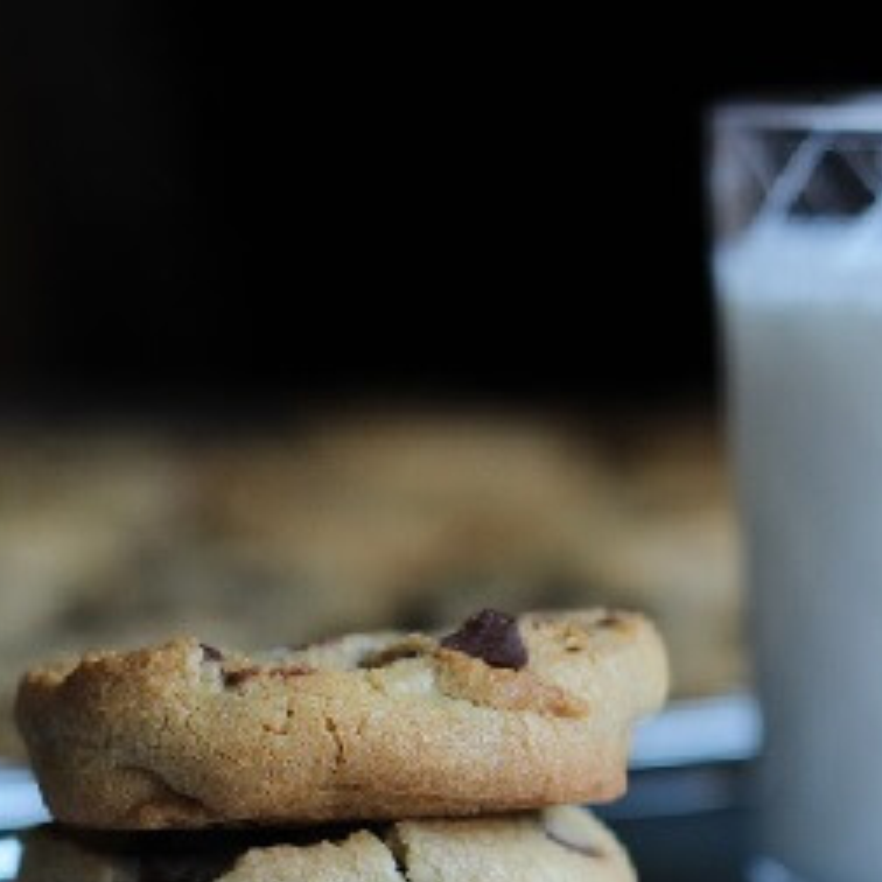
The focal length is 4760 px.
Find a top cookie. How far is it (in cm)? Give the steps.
Position in the image: (344, 722)
Edge pixels: (29, 750), (659, 701)
Apparent span = √((659 - 29)² + (750 - 701)²) = 632 px
Actual span ≈ 5.9 cm
Distance = focal length × actual span / apparent span = 4760 × 5.9 / 632 = 44.4 cm
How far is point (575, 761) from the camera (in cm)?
45.2
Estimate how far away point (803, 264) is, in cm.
52.6
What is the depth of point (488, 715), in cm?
44.8
